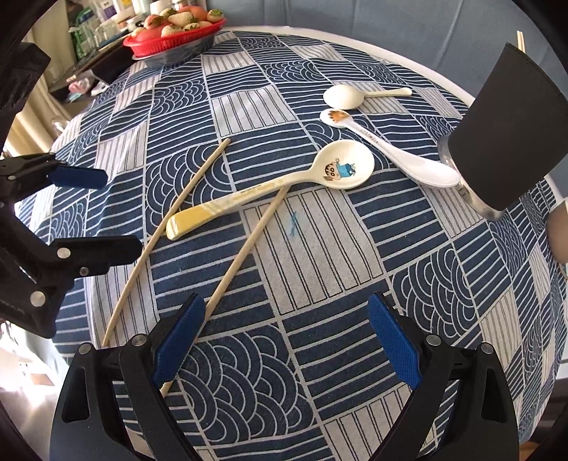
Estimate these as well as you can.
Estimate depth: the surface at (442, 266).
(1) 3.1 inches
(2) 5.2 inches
2
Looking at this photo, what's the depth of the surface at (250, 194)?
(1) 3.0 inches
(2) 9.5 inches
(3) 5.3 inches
3
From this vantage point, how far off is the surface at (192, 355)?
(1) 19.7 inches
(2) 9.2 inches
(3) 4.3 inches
3
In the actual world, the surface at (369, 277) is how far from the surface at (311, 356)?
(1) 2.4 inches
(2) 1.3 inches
1
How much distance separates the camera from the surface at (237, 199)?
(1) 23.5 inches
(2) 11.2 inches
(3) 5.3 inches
3
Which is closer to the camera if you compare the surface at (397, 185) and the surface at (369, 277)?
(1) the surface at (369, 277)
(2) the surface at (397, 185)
1
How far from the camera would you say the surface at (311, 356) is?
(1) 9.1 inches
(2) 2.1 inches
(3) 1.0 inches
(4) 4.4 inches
4
